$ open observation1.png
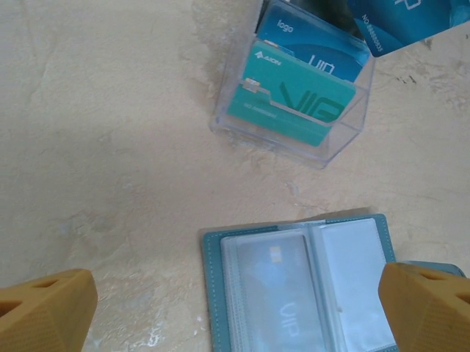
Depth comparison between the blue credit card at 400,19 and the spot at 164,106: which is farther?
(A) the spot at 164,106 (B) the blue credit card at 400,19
(A) the spot at 164,106
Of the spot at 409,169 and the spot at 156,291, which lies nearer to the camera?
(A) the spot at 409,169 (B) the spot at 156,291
(B) the spot at 156,291
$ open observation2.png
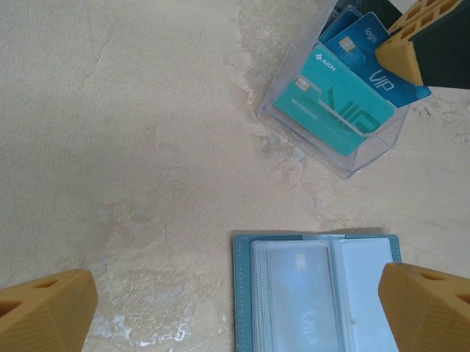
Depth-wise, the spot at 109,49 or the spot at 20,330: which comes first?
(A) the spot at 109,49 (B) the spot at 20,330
(B) the spot at 20,330
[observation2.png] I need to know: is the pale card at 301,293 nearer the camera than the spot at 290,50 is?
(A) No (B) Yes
(B) Yes
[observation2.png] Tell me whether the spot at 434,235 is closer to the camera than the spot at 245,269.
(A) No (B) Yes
(A) No
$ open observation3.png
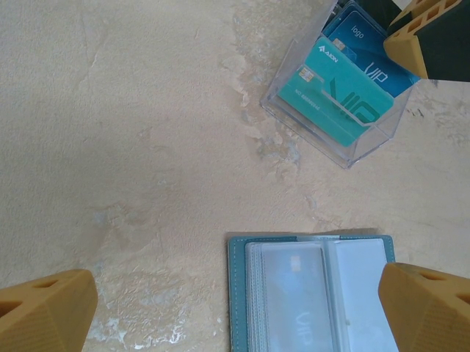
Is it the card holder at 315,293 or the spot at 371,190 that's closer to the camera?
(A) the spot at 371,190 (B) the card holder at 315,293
(B) the card holder at 315,293
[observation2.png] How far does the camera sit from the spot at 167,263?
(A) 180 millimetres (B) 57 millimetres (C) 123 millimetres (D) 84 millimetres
(A) 180 millimetres
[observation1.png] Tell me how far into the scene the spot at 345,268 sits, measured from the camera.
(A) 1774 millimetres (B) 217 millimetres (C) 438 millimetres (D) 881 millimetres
(B) 217 millimetres
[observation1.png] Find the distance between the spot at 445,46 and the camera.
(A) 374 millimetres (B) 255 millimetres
(A) 374 millimetres
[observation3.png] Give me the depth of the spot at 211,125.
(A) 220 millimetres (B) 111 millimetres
(A) 220 millimetres
